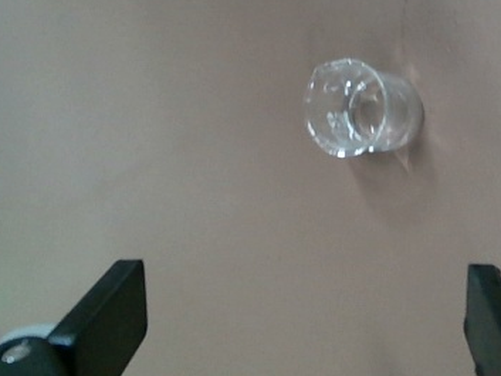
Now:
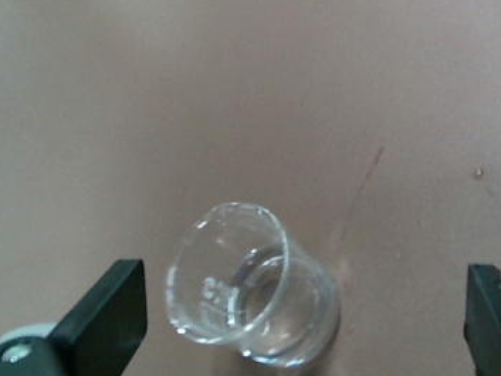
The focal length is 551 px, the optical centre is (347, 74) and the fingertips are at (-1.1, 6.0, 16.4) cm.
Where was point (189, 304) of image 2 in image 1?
[327, 135]
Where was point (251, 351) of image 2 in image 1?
[374, 147]
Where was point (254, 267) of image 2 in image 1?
[351, 95]
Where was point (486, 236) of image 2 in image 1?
out of view
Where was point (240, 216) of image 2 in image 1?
[334, 70]
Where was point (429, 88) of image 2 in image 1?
out of view
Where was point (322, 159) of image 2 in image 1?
out of view
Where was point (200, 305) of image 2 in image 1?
[332, 132]
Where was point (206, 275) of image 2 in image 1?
[326, 113]
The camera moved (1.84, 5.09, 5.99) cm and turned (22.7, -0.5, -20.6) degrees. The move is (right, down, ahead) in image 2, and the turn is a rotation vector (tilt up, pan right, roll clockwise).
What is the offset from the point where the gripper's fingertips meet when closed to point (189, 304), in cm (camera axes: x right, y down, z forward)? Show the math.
Match in image 1: (327, 135)
Lens distortion: small
Without the rotation = (327, 135) rotated by (-22.7, 0.5, 20.6) degrees = (264, 362)
Shift in x = 264 − 189 = 75 px
Pixels from centre = 264 − 347 = -83 px
Depth = (focal length × move right − pixels from centre × move ahead) ÷ shift = (551 × 1.84 − (-83) × 5.99) ÷ 75 = (1013.84 − (-497.17)) ÷ 75 = 1511.01 ÷ 75 = 20.1 cm
Right of the camera = (x − centre x) × depth ÷ focal length = (189 − 347) × 20.1 ÷ 551 = -5.8 cm
Down from the camera = (y − centre y) × depth ÷ focal length = (304 − 74) × 20.1 ÷ 551 = 8.4 cm
Offset = (right, down, depth) − fingertips = (-5.8, 8.4, 20.1) − (-1.1, 6.0, 16.4) = (-4.7, 2.4, 3.7) cm
Between the fingers? no
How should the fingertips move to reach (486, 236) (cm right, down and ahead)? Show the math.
Match in image 1: out of view, so can't triangulate
Estimated depth ≈ 22.8 cm
Right of the camera = (x − centre x) × depth ÷ focal length = (486 − 347) × 22.8 ÷ 551 = 5.8 cm
Down from the camera = (y − centre y) × depth ÷ focal length = (236 − 74) × 22.8 ÷ 551 = 6.7 cm
Offset = (right, down, depth) − fingertips = (5.8, 6.7, 22.8) − (-1.1, 6.0, 16.4) = (6.9, 0.7, 6.4) cm
Between the fingers? no
